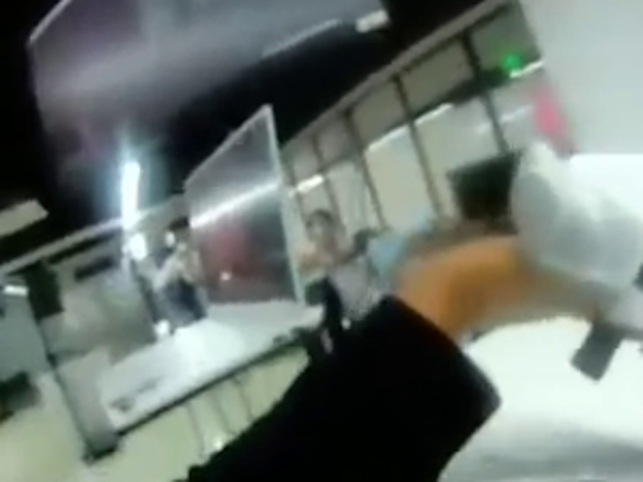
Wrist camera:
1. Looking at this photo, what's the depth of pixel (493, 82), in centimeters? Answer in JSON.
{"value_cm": 354.9}
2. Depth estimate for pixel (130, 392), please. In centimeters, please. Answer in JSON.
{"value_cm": 46.0}
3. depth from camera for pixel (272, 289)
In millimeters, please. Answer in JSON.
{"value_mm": 563}
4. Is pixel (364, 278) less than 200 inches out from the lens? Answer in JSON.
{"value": true}
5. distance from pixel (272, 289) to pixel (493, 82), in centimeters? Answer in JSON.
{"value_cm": 363.5}
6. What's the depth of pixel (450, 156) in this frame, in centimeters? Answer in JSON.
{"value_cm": 426.3}
